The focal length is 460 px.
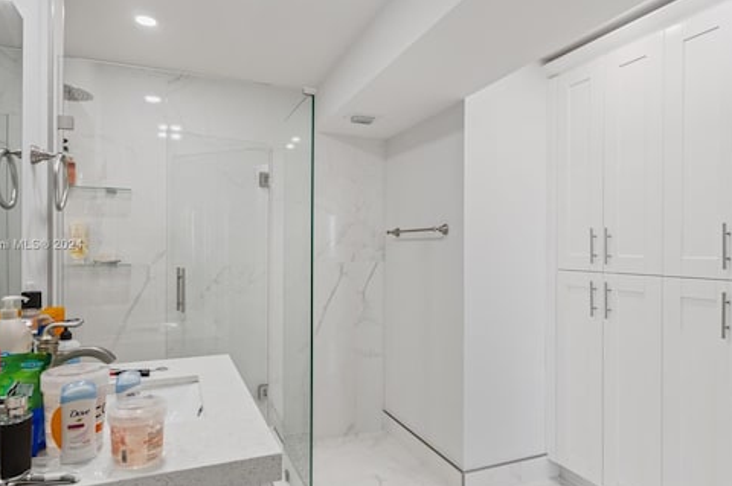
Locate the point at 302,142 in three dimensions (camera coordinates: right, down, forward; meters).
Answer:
(-0.27, -0.44, 2.02)

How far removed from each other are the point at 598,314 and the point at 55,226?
7.66 ft

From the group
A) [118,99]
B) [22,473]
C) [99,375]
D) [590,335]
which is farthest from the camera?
[590,335]

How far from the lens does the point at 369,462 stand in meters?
2.80

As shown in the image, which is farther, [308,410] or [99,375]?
[308,410]

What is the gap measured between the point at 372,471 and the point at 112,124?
7.32 feet

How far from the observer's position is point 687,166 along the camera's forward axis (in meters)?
1.86

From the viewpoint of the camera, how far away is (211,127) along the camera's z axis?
185cm

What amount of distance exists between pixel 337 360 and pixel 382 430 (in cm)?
61

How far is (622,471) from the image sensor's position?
210 centimetres

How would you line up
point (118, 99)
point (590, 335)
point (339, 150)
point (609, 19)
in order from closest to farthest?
1. point (609, 19)
2. point (118, 99)
3. point (590, 335)
4. point (339, 150)

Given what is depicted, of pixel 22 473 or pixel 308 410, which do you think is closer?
pixel 22 473

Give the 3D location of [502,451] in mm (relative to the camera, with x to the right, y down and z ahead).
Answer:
(734, 1121, 2459)

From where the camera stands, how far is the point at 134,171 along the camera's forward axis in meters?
1.81

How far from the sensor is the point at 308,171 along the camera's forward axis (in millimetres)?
2027

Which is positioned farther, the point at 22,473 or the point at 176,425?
the point at 176,425

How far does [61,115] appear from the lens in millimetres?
1602

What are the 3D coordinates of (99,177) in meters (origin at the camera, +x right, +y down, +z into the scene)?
(-1.01, -0.25, 1.78)

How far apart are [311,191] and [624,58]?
157 cm

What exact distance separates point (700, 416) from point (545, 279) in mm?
970

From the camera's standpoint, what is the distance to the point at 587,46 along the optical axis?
7.39 feet

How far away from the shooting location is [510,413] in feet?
8.15

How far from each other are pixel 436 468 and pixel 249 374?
129cm
